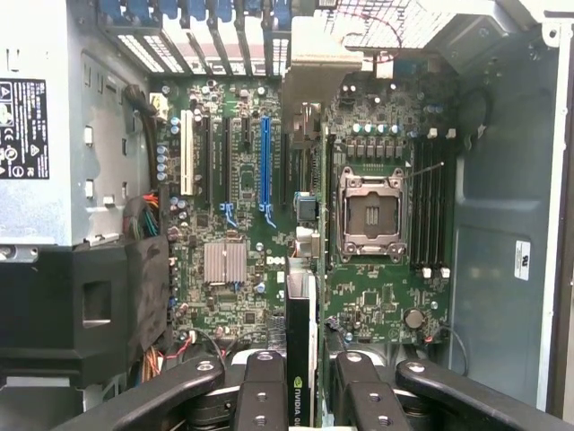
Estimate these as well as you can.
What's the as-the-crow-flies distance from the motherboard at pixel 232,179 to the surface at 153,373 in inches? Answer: 8.0
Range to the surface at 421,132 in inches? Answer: 14.9
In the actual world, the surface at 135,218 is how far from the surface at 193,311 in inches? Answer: 5.1
